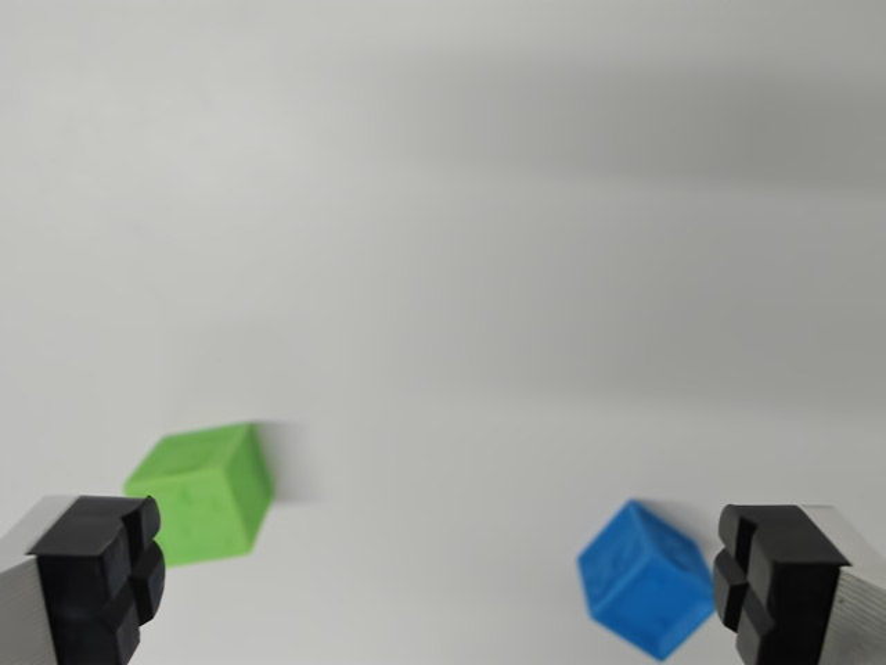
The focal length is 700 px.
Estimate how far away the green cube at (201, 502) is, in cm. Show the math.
Physical span: about 7.4 cm
Opposite edges: (189, 433), (211, 560)
Span in the image = sqrt((211 - 189)^2 + (560 - 433)^2) = 129 px
Depth = focal length * physical span / span in the image = 700 * 7.4 / 129 = 40.2 cm
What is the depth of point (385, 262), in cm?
38.8
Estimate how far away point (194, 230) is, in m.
0.383
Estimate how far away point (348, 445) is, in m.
0.425
